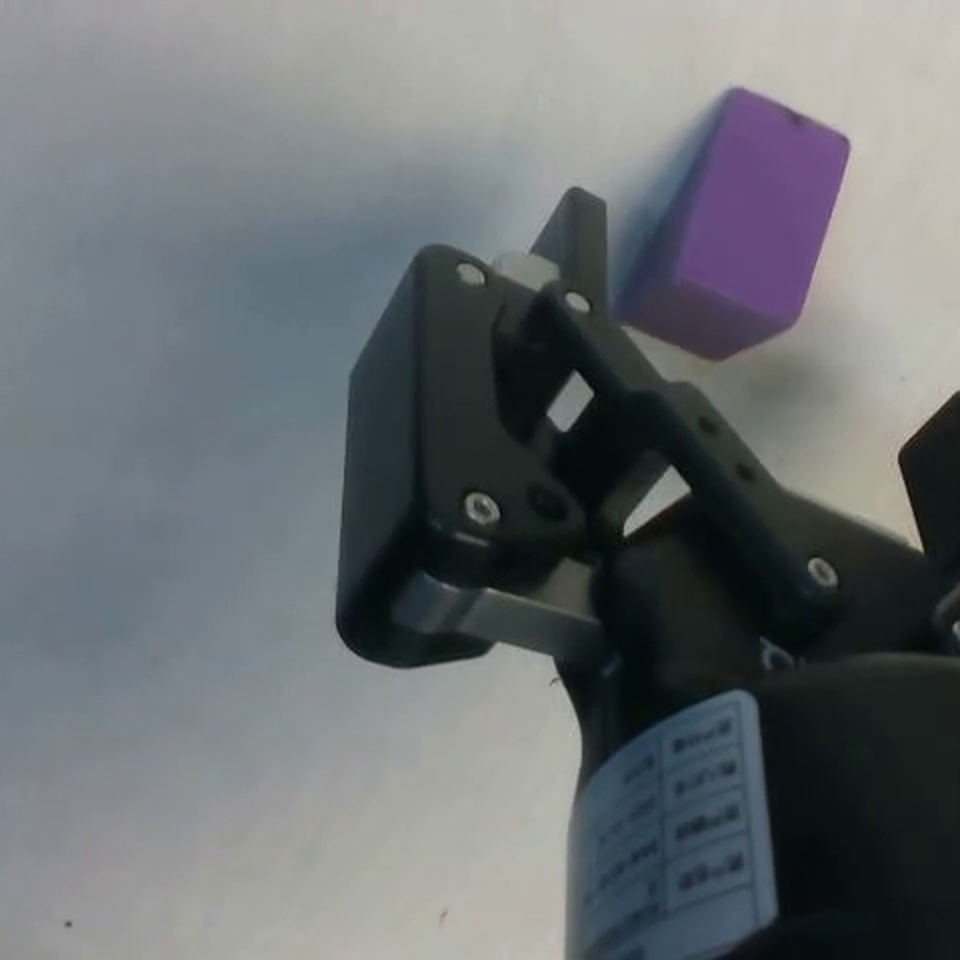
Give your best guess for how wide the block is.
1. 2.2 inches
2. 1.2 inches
2.
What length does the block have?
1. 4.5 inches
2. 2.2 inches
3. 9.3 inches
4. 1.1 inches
2.
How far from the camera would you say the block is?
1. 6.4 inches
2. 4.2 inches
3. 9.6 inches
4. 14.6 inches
3.
